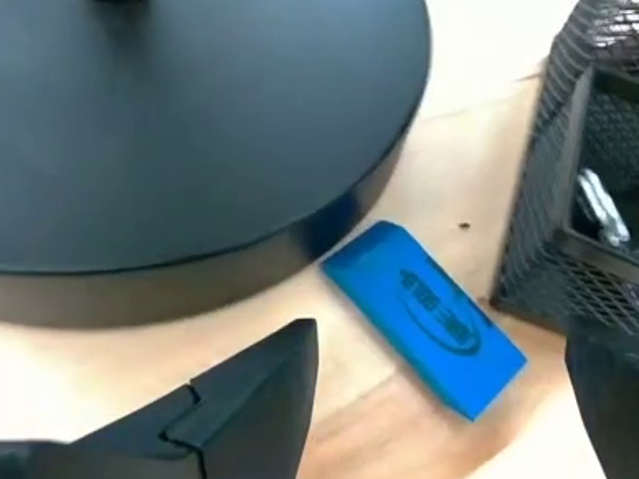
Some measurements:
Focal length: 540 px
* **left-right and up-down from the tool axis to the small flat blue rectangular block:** Left by 0.5 cm, up by 0.1 cm
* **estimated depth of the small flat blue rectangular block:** 12.0 cm
